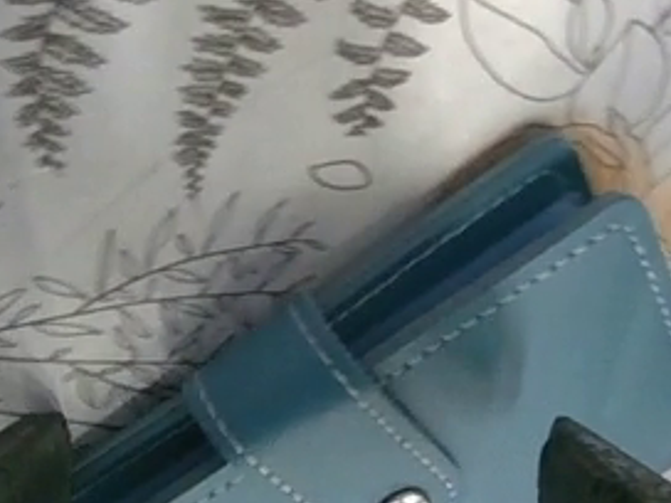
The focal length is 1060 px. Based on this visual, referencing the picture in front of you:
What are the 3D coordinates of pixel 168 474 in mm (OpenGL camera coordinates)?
(-24, -32, -149)

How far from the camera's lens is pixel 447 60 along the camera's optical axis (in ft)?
0.45

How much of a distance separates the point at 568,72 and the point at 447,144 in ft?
0.06

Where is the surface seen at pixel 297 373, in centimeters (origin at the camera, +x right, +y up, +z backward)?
(-0.5, -1.6, -14.1)

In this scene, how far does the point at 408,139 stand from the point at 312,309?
1.03 inches

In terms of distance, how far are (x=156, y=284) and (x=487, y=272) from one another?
0.04 m

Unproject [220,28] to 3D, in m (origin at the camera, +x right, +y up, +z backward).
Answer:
(-0.013, 0.025, -0.120)

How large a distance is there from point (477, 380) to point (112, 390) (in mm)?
52

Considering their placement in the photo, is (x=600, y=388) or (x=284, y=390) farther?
(x=600, y=388)

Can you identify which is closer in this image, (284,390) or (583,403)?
(284,390)

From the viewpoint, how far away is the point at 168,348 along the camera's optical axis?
0.15m

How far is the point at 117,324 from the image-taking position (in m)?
0.14

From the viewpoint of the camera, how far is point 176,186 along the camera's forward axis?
0.13m

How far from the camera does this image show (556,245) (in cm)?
14.5

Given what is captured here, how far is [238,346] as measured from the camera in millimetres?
145

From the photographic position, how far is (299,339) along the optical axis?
14.1 centimetres

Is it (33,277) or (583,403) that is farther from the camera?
(583,403)

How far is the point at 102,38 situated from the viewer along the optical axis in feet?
0.38

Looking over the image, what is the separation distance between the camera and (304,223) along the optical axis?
0.14m

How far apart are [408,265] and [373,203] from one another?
0.01 m
